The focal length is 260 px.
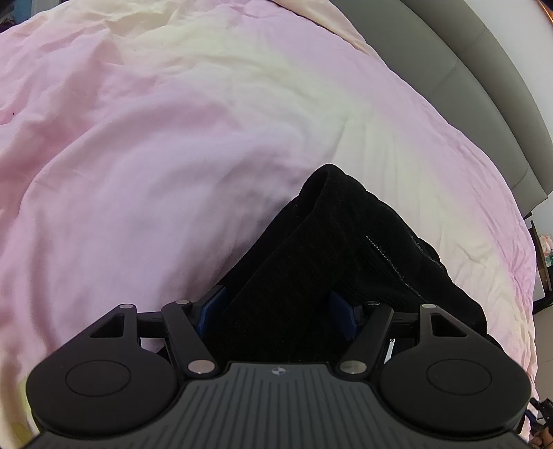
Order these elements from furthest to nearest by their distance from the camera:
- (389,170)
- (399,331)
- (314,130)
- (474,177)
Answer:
(474,177) → (389,170) → (314,130) → (399,331)

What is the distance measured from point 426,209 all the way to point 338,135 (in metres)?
0.192

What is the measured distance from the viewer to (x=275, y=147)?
0.235 metres

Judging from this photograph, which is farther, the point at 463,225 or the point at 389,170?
the point at 463,225

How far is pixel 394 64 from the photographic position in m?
0.734

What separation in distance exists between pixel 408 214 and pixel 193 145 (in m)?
0.283

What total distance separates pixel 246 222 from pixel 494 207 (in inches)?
32.78

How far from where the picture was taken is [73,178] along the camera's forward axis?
0.134 metres

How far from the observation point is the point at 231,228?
0.184m

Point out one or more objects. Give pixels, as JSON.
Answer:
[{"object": "grey padded headboard", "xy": [484, 86]}]

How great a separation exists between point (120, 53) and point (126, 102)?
0.077 m

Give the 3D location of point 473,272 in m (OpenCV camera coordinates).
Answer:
(0.378, 0.082, 0.397)

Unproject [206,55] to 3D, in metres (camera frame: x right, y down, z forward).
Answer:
(-0.089, -0.215, 0.257)

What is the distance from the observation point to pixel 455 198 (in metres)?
0.473

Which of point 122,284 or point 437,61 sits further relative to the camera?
point 437,61

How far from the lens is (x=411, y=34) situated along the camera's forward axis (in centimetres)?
65.7

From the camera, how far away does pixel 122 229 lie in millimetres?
144

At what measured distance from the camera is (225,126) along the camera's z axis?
0.217 m
